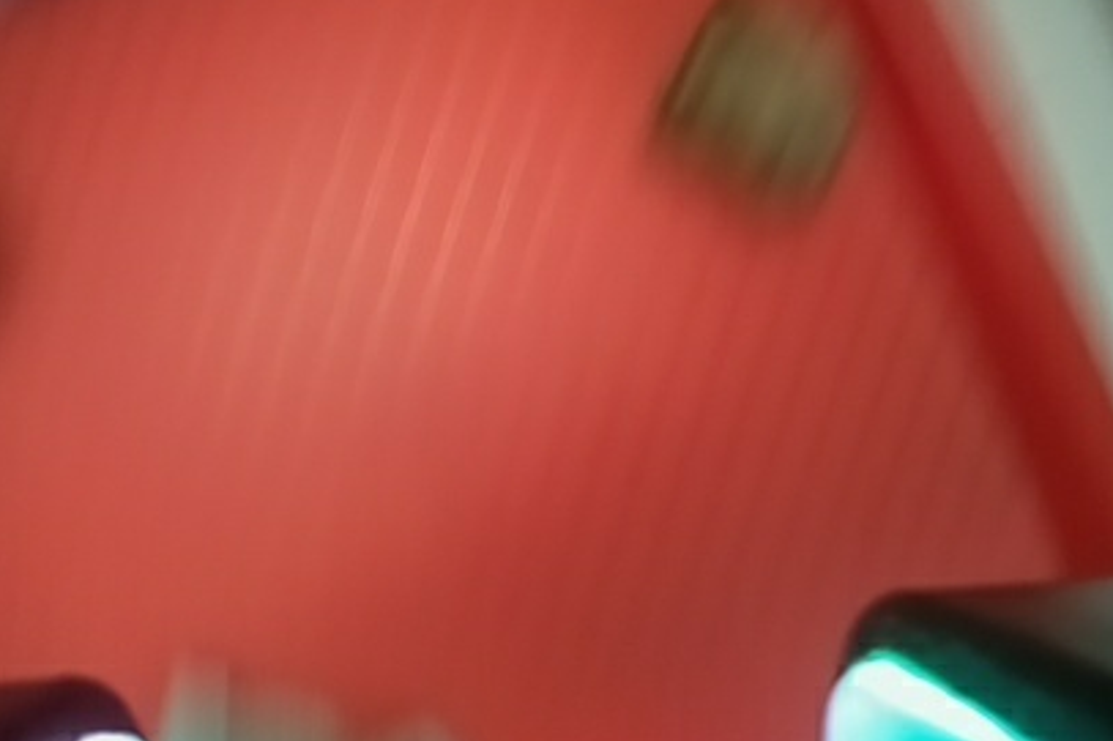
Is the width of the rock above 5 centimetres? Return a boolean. False
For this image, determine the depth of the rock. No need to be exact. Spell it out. Seventeen centimetres.
